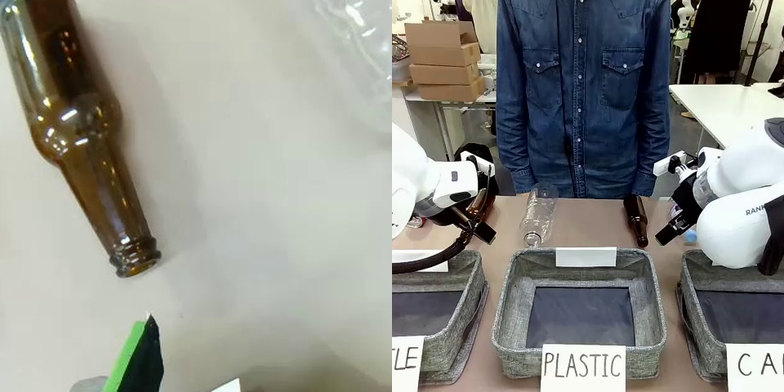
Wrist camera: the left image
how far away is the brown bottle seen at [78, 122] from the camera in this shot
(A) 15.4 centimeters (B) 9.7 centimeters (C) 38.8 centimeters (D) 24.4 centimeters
D
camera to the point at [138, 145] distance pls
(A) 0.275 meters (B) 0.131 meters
A
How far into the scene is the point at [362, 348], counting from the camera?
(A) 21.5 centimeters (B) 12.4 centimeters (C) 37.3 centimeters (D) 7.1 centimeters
A
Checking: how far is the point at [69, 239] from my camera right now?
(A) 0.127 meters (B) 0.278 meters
B
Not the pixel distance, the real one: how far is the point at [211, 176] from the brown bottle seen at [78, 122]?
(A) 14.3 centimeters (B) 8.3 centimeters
B
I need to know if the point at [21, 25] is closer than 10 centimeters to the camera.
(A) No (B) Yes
A
